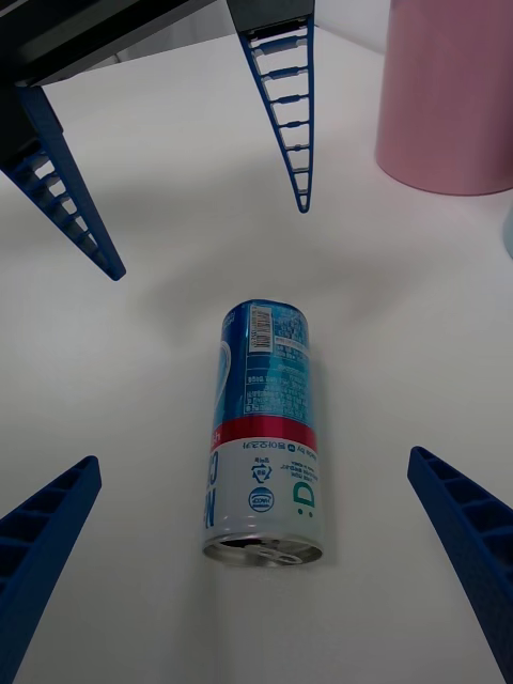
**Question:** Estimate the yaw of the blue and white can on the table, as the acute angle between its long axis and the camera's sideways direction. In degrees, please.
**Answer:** 88 deg

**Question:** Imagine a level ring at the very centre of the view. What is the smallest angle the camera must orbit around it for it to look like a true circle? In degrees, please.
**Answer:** 40 deg

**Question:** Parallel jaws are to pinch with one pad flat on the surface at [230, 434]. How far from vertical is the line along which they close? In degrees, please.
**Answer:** 30 deg

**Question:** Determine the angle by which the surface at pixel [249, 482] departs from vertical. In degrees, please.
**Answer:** 81 deg

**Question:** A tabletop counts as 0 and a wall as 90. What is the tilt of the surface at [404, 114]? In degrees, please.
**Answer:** 89 deg

